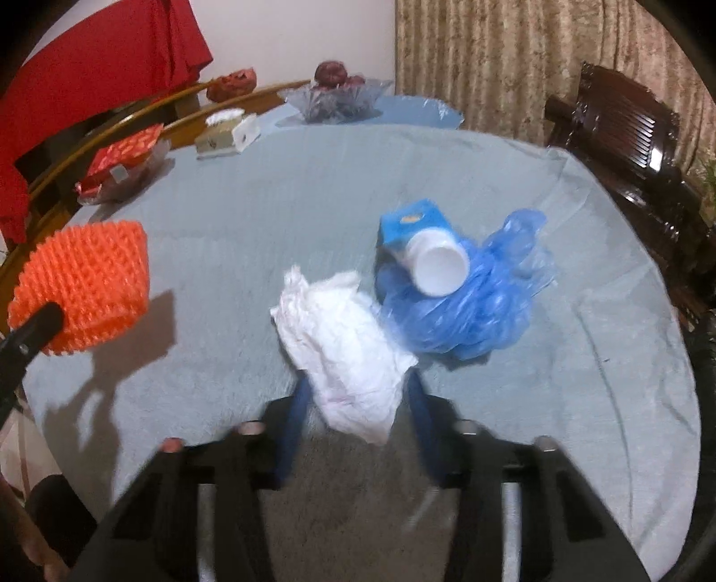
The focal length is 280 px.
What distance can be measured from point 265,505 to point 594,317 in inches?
9.70

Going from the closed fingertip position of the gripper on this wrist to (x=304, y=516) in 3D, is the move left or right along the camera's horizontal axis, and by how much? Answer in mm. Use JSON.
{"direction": "left", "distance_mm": 26}

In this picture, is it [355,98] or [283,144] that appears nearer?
[283,144]

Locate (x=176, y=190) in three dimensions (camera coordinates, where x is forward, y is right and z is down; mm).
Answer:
(356, -305, -191)

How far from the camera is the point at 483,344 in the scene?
0.408ft

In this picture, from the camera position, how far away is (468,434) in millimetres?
73

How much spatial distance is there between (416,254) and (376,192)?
170mm

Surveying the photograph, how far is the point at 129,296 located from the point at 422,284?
15.5 cm

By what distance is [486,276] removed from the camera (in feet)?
0.42

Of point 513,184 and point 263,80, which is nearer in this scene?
point 513,184

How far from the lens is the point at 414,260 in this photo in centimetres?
12.5

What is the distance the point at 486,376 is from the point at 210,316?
0.608ft

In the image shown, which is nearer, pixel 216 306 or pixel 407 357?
pixel 407 357

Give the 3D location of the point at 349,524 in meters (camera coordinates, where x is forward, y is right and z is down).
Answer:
(0.095, -0.004, 0.099)

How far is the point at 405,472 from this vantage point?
110 mm

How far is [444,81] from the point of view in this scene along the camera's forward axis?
159.8cm

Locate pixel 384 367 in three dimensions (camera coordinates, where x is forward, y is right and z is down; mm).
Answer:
(126, 12, 29)

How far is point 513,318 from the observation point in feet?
0.39

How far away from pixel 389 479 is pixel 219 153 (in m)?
0.58

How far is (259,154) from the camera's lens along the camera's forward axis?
15.63 inches

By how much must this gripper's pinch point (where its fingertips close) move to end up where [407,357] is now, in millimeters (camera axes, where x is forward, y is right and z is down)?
(5, 23, -11)

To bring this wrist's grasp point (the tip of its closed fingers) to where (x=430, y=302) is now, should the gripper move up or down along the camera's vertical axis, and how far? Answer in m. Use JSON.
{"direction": "up", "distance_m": 0.038}

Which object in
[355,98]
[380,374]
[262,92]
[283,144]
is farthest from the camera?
[262,92]

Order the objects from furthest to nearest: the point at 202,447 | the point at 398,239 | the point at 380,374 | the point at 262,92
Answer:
the point at 262,92
the point at 398,239
the point at 380,374
the point at 202,447

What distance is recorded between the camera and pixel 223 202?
29.4cm

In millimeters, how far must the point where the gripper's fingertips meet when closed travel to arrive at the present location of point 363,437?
27

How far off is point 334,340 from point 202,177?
1.383 ft
